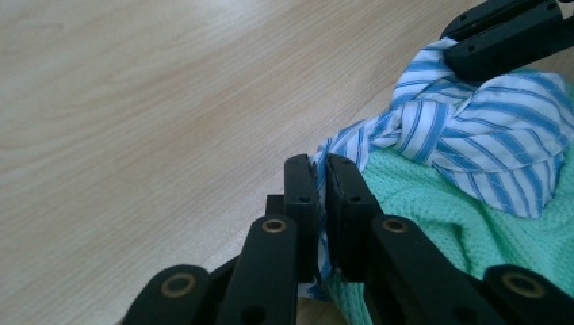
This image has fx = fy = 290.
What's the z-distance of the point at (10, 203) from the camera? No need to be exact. 12cm.
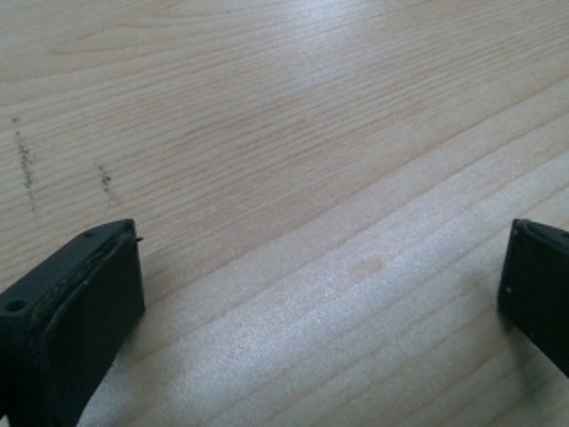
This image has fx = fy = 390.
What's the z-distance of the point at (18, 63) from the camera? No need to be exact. 14cm.
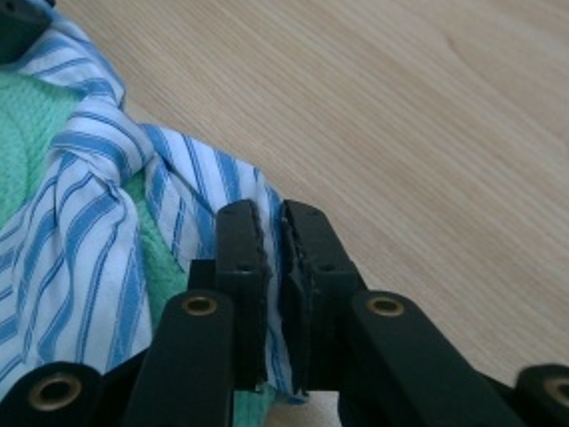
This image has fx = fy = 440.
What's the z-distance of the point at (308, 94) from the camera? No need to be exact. 15cm.
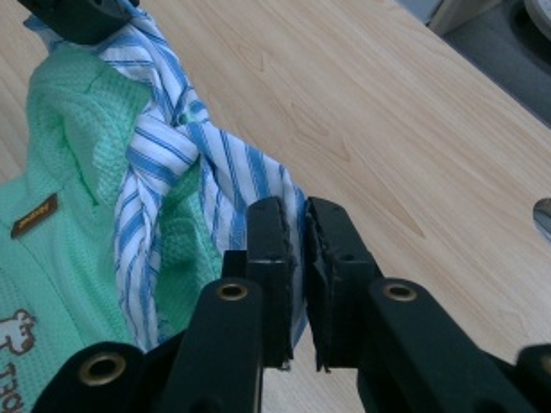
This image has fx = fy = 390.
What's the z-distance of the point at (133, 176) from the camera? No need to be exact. 10cm.
